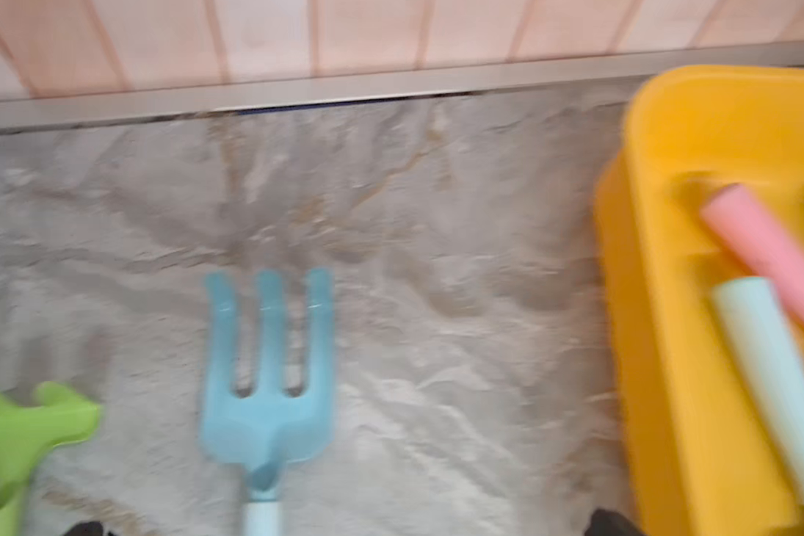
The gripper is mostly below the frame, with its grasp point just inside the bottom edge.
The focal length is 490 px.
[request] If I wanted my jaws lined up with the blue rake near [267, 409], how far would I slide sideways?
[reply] left: 3.8 cm
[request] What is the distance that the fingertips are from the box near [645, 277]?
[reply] around 17.3 cm
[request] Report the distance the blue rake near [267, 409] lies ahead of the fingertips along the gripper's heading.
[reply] around 12.2 cm
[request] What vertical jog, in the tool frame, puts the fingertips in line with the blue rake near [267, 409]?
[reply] down: 8.4 cm
